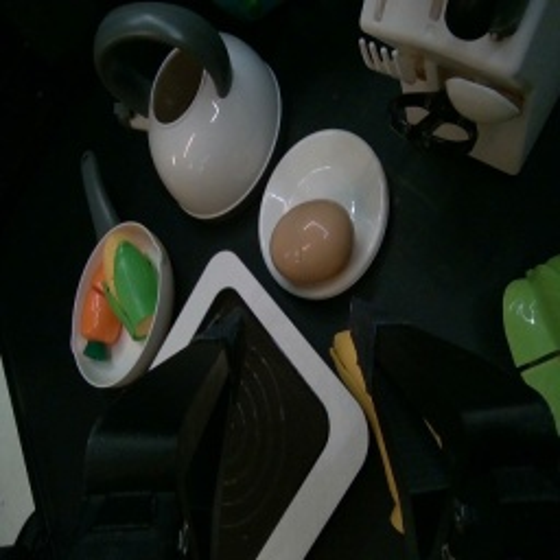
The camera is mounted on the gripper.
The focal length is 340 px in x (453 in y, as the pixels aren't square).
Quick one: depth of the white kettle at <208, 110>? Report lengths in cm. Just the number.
25.5
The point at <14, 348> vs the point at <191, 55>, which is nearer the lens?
point at <191, 55>
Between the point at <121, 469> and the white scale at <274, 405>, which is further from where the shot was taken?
white scale at <274, 405>
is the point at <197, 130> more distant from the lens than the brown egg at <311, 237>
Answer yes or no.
Yes
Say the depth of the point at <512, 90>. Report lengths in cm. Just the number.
13.6
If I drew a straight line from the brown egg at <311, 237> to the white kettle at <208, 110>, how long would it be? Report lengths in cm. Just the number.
10.9
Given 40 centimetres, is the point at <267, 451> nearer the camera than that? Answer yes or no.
Yes
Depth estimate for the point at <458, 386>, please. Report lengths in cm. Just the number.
8.0
